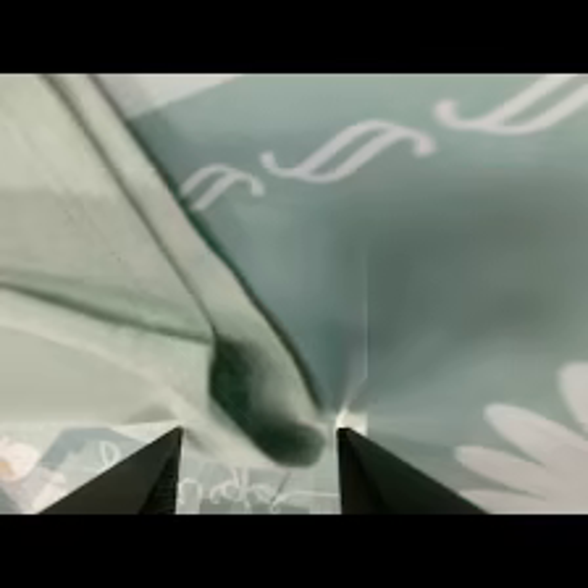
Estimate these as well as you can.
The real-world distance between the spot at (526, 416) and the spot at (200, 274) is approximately eight centimetres.
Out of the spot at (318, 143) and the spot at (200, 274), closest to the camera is the spot at (318, 143).
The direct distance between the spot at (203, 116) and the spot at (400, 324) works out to six centimetres.
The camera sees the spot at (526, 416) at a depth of fourteen centimetres.
